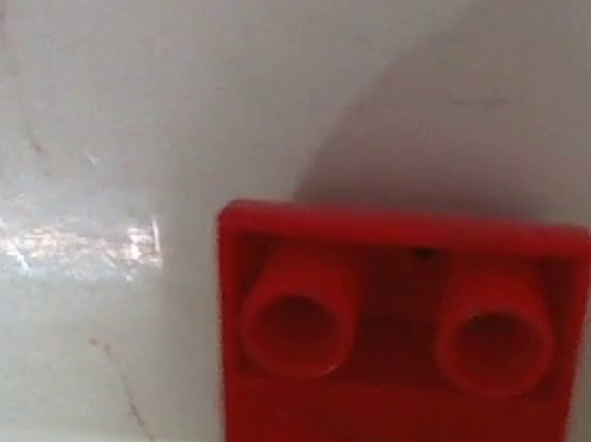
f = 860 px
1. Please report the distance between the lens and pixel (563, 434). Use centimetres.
About 8.0 cm.
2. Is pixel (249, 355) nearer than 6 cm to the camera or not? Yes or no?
No.
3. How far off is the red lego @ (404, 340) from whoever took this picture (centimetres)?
About 8.2 cm.
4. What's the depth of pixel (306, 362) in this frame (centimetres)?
About 7.7 cm.
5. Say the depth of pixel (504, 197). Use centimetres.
About 8.5 cm.
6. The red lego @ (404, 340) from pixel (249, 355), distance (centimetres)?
About 1.5 cm.
